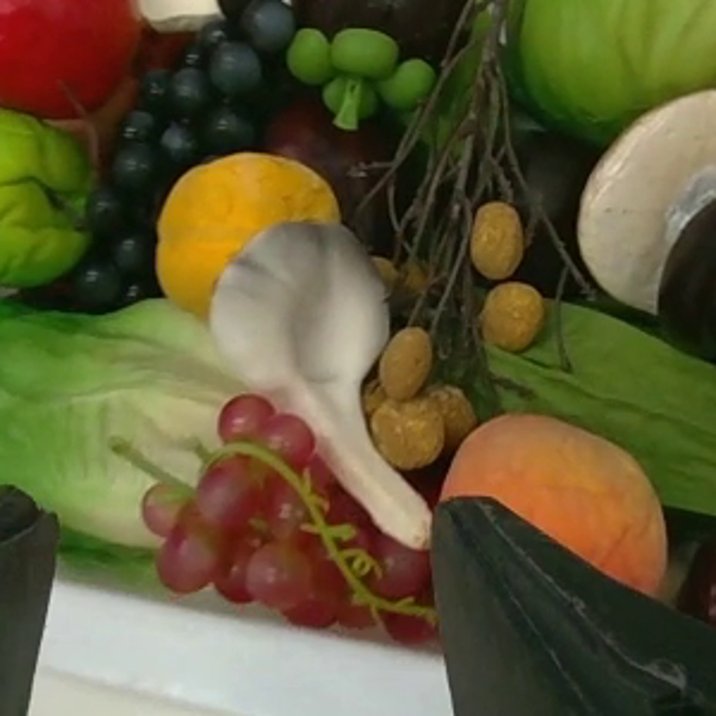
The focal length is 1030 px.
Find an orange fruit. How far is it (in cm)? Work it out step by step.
Position in the image: (244, 194)
Opposite edges: (156, 271), (304, 167)
Apparent size = √((304 - 156)² + (271 - 167)²) = 181 px
Actual size ≈ 5.8 cm
Depth = focal length · actual size / apparent size = 1030 · 5.8 / 181 = 33.0 cm
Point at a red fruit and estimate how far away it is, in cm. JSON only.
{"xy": [34, 5], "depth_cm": 35.1}
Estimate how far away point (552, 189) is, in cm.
34.4
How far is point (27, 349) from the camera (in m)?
0.351
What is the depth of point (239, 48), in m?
0.352
